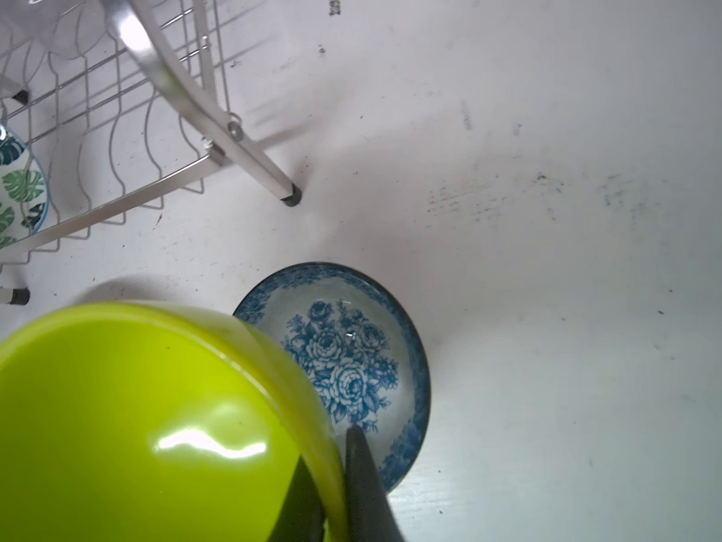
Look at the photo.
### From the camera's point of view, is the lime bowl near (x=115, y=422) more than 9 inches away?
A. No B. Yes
A. No

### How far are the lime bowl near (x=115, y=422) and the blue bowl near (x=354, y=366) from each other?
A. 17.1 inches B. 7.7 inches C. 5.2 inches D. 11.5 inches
C. 5.2 inches

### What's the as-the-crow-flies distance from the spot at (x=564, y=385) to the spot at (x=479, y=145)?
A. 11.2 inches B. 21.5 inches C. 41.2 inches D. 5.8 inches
D. 5.8 inches

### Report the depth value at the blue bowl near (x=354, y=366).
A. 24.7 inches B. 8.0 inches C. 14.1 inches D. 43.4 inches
B. 8.0 inches

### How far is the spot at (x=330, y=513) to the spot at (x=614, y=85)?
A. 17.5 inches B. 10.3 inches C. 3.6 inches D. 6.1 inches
B. 10.3 inches

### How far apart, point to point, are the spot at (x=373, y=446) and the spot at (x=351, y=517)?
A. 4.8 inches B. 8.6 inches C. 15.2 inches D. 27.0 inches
A. 4.8 inches

